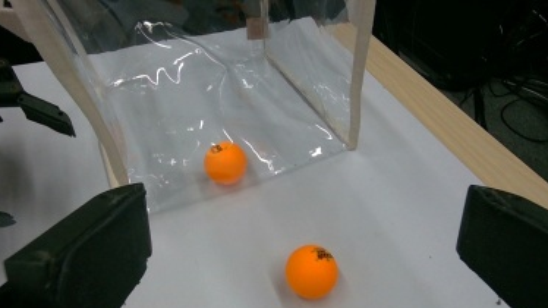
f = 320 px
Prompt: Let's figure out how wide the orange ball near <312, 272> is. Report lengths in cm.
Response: 3.8 cm

